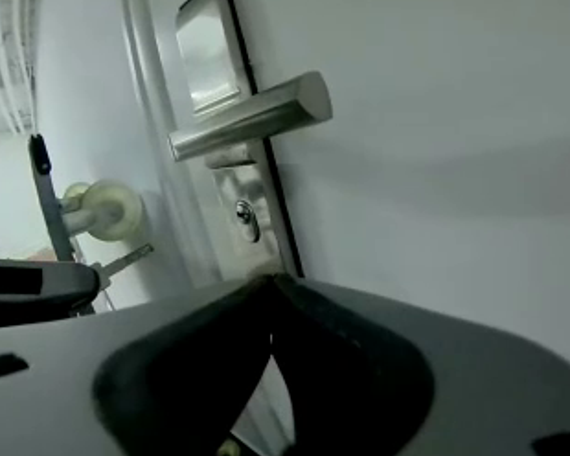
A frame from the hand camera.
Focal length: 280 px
Report the point-to-point distance between the keyhole at x=243, y=210 and the spot at pixel x=68, y=221. No need to be exact.
roughly 15 inches
What's the distance from my viewpoint to the keyhole at x=243, y=210? No need to be exact.
roughly 9 inches
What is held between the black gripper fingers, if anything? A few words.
Nothing, it looks empty
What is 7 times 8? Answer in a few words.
Fifty-six
Is the spot at pixel x=307, y=249 more distant from the camera than 7 inches? Write 1 for yes and 0 for no.
1
What depth does the camera see the spot at pixel x=162, y=136 at? No need to be exact.
roughly 13 inches
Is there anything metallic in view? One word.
Yes
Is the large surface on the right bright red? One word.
No
